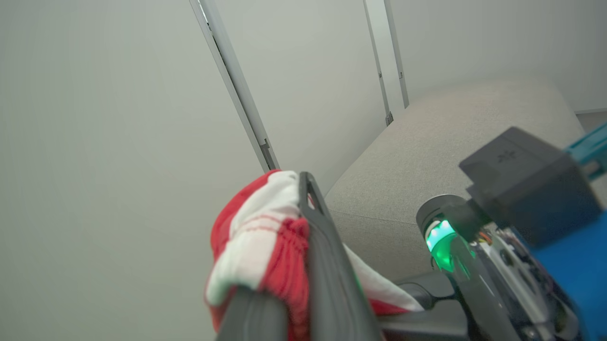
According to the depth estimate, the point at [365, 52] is 1.397 metres from the camera.
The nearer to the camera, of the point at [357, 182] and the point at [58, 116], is the point at [58, 116].
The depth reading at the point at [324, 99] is 1.058 metres.
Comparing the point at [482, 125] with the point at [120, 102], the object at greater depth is the point at [482, 125].
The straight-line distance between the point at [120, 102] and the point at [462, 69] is 1.460 metres.
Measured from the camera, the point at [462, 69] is 1.189 metres away.
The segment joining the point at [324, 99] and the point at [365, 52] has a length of 0.586 metres.
